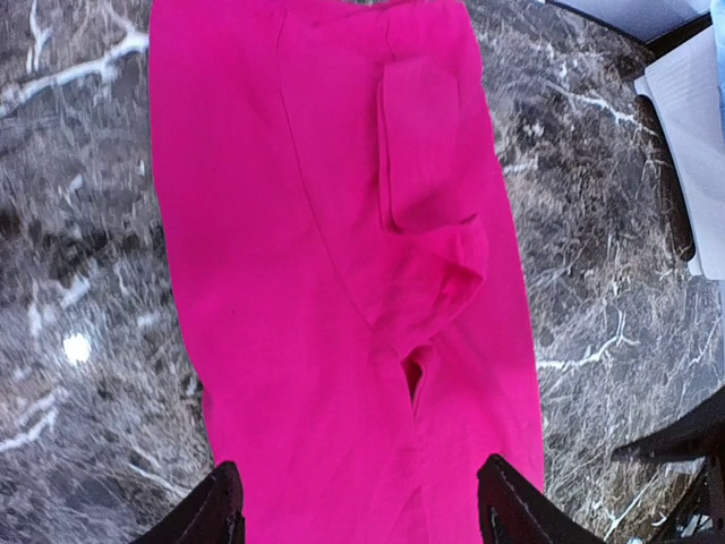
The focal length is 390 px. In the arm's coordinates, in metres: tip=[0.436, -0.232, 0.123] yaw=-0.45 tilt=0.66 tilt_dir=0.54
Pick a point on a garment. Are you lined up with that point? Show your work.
Garment: pixel (346, 266)
Going straight down, the gripper lands at: (283, 406)
Error right in the picture: about 0.035 m
Error up in the picture: about 0.071 m
Picture right, in the arm's axes = (cos(yaw), sin(yaw)) = (cos(-0.45), sin(-0.45)) = (0.900, -0.435)
Picture up, in the arm's axes = (-sin(yaw), cos(yaw)) = (0.435, 0.900)
Move = error right * picture right + error up * picture up = 0.035 * (0.900, -0.435) + 0.071 * (0.435, 0.900) = (0.062, 0.049) m
Target = tip + move = (0.436, -0.232) + (0.062, 0.049) = (0.498, -0.183) m
Distance to move = sqrt(0.062^2 + 0.049^2) = 0.079 m
Lined up (within 0.02 m)? 0.079 >= 0.02, so no
